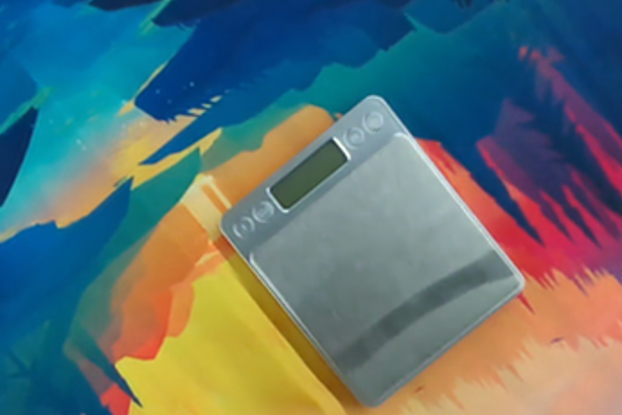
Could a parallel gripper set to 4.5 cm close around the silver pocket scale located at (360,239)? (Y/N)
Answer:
N
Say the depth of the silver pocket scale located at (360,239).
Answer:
420 mm
